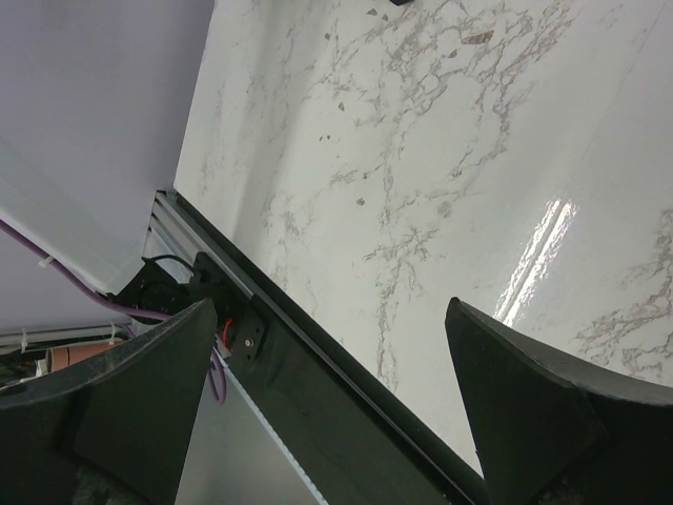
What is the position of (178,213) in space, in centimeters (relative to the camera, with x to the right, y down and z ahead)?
(-26.5, -6.8, 69.5)

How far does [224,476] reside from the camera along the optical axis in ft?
1.858

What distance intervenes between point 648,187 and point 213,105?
55.3 cm

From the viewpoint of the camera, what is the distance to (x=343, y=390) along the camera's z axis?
1.347ft

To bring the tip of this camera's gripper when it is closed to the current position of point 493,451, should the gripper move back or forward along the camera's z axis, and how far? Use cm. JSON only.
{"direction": "back", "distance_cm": 4.2}

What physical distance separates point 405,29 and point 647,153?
0.225m

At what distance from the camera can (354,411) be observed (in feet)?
1.305

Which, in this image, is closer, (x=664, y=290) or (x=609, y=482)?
(x=609, y=482)

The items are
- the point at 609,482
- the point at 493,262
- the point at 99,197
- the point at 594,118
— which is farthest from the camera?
the point at 99,197

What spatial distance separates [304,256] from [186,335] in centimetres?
33.9

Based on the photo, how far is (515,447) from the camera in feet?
0.310

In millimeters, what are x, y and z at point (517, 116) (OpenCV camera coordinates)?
(132, -99, 294)

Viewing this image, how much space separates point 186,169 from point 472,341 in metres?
0.642

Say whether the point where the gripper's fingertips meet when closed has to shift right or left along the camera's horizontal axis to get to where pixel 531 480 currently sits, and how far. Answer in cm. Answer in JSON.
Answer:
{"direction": "right", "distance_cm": 4.4}

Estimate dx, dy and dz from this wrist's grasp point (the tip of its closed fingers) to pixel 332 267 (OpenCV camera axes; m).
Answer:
(0.000, -0.006, 0.278)

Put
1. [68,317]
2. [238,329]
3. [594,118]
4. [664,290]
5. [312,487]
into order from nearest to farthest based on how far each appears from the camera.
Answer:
1. [664,290]
2. [594,118]
3. [312,487]
4. [238,329]
5. [68,317]

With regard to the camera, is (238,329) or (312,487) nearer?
(312,487)

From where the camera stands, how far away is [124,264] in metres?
0.439

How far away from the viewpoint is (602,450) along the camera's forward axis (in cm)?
6.4

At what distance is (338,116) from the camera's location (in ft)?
1.396

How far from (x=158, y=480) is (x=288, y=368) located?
0.376 metres

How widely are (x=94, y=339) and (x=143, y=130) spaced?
0.411 m

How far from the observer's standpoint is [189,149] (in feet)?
2.193

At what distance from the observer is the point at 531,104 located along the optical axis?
0.288m

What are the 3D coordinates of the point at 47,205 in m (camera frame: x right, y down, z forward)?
(-0.278, -0.046, 0.394)

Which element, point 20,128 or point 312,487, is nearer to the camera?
point 312,487

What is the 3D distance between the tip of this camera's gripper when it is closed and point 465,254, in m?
0.203
